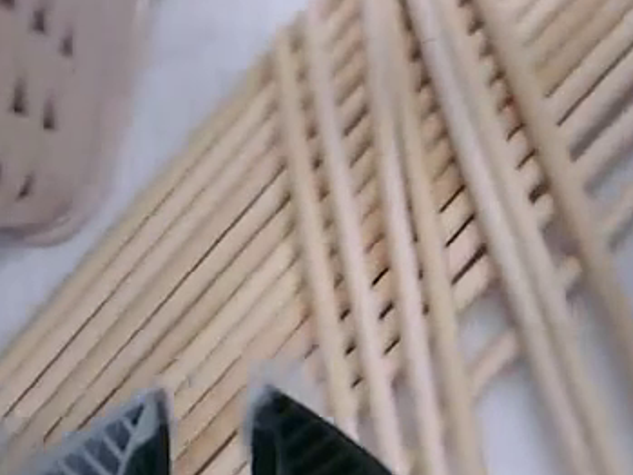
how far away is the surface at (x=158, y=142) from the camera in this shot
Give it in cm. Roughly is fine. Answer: I'd estimate 19 cm.
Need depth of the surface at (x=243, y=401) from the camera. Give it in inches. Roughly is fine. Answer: The camera is 7 in from the surface at (x=243, y=401).
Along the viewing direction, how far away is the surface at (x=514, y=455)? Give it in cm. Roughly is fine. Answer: It's 19 cm away.
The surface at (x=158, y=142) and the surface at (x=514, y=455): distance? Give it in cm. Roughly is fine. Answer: roughly 11 cm
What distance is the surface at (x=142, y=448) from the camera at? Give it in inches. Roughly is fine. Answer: Estimated at 5 in.
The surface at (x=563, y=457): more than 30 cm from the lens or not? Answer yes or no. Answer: No.
